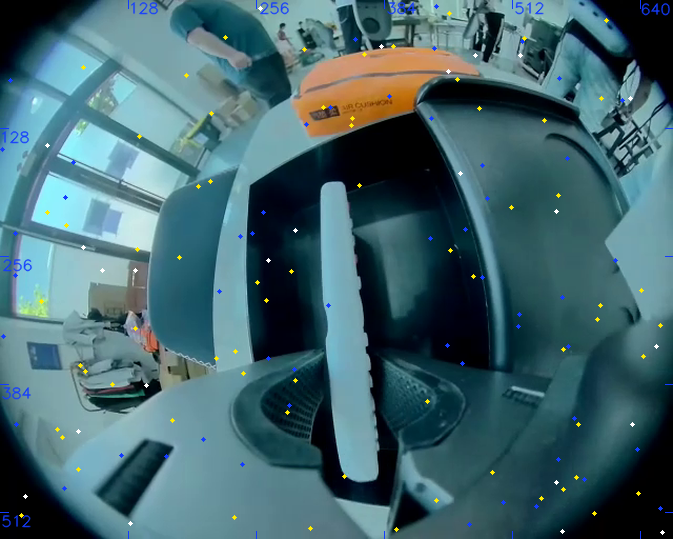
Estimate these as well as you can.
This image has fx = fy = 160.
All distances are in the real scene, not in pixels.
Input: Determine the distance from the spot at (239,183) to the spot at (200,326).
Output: 23.4 centimeters
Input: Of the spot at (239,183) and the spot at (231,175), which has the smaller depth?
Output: the spot at (239,183)
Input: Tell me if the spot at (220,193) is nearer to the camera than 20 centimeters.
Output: no
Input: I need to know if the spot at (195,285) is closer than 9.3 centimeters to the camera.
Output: no
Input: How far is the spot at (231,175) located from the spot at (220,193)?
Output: 5.2 centimeters
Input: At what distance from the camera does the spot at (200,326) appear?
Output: 19.1 centimeters
